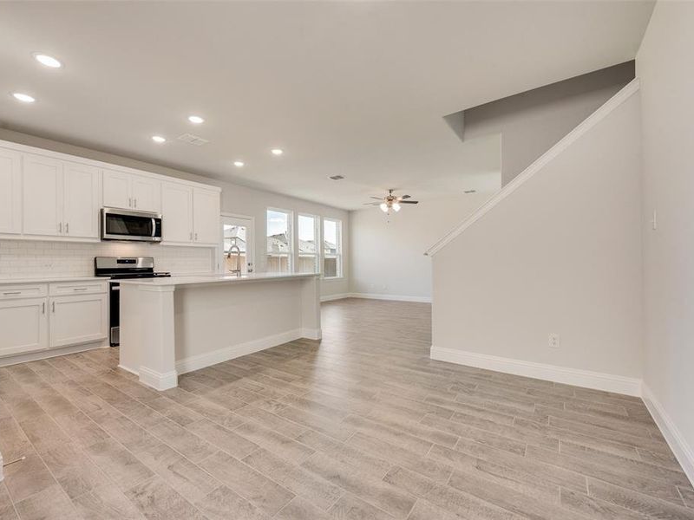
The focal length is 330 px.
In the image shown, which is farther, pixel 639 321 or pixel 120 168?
pixel 120 168

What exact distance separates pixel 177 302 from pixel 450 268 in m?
2.77

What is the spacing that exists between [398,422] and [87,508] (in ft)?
5.64

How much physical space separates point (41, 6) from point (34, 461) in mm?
2692

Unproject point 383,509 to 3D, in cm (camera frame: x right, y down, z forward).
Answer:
(16, 111, 147)

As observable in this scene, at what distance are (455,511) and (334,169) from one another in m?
4.96

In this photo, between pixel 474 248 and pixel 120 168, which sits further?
pixel 120 168

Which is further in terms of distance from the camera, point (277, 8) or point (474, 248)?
point (474, 248)

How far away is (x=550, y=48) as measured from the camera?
2.57 m

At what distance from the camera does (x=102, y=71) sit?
8.60 ft

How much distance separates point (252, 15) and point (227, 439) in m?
2.68

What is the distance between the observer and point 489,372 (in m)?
3.26

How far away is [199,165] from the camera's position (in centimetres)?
528

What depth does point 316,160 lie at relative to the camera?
16.8 feet

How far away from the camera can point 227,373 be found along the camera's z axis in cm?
314

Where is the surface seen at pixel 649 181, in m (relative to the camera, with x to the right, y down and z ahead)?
(2.18, -0.57, 2.47)

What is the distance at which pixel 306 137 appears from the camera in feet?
13.6

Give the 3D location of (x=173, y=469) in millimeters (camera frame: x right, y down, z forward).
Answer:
(-920, 1109, 1713)

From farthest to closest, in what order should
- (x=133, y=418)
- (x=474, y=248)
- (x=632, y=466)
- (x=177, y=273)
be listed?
(x=177, y=273)
(x=474, y=248)
(x=133, y=418)
(x=632, y=466)

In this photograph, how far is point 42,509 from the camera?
1430 mm

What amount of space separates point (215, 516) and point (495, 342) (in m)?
2.80

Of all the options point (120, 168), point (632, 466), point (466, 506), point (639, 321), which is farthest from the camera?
point (120, 168)

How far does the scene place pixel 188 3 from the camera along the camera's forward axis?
1.98 metres
